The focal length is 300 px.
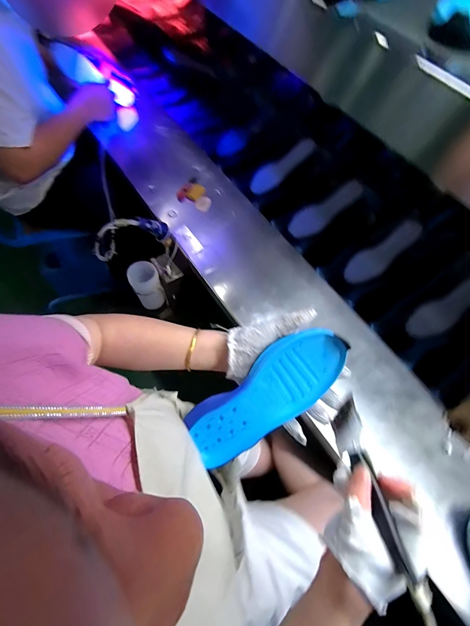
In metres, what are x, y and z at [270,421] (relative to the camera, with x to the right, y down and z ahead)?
(0.047, 0.142, 0.393)

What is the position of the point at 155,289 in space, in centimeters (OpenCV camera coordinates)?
(-20.9, -6.2, 78.5)

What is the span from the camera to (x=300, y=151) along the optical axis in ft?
2.937

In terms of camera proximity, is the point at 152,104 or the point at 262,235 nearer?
the point at 262,235

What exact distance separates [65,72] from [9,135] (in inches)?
14.01

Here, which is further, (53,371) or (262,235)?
(262,235)

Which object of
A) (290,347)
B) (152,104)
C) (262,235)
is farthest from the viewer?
(152,104)

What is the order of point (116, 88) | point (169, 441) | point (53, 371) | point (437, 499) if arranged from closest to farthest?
1. point (53, 371)
2. point (169, 441)
3. point (437, 499)
4. point (116, 88)

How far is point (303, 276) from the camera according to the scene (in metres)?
0.736

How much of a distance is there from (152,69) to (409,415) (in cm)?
145.9

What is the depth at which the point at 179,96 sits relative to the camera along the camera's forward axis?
110.6cm

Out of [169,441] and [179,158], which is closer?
[169,441]

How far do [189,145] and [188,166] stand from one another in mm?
131

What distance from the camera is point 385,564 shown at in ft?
0.792

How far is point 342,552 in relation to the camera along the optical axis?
0.247 meters

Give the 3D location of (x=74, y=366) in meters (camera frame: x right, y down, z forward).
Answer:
(-0.138, 0.046, 0.256)

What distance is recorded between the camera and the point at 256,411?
39.7cm

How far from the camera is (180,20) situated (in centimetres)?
148.0

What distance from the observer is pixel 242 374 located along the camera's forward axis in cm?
40.2

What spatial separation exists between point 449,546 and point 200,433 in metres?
0.476

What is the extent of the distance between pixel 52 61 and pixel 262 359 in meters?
1.037

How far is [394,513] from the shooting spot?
10.28 inches

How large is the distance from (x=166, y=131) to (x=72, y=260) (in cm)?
61.0
